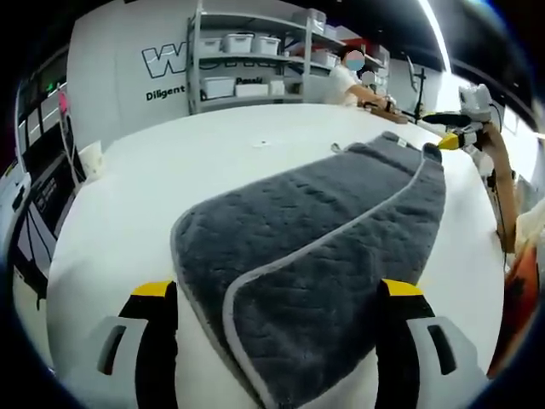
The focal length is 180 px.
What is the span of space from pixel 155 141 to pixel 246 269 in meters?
0.519

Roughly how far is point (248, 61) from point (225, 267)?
286.2cm

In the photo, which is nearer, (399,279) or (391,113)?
(399,279)

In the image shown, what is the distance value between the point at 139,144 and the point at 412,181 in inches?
28.70

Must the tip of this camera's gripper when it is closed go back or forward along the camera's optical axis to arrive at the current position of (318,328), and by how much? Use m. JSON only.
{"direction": "back", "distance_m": 0.023}

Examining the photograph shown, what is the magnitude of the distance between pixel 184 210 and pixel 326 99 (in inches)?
60.57

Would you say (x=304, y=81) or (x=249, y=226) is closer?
(x=249, y=226)

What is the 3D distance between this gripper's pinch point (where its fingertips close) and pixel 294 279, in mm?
20

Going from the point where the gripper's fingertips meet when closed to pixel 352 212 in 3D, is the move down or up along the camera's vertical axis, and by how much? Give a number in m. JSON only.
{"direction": "up", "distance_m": 0.041}

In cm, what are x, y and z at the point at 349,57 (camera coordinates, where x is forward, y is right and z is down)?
(108.0, 63.6, -127.4)

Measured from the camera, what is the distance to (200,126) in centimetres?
52.6

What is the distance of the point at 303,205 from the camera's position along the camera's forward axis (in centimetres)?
20.8

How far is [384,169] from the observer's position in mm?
307

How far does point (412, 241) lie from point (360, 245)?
0.077 m

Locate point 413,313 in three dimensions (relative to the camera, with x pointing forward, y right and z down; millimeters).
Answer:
(63, 74, 58)

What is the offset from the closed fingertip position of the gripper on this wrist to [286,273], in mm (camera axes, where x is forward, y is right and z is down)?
(12, 11, 4)

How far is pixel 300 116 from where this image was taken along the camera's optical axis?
2.158ft

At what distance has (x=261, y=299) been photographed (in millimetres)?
118

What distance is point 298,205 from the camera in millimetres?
207

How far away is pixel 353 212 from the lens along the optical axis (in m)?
0.201

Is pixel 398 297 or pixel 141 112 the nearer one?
pixel 398 297

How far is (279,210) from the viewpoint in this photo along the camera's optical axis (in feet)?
0.658

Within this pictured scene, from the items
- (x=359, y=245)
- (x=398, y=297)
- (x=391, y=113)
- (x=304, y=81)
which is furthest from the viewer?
(x=304, y=81)

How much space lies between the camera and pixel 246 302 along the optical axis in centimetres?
11.5

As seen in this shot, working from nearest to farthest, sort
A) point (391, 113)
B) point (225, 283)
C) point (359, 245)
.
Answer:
point (225, 283), point (359, 245), point (391, 113)

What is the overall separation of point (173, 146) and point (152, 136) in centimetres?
21.5

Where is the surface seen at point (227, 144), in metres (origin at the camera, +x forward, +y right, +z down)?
(0.378, -0.108, -0.134)
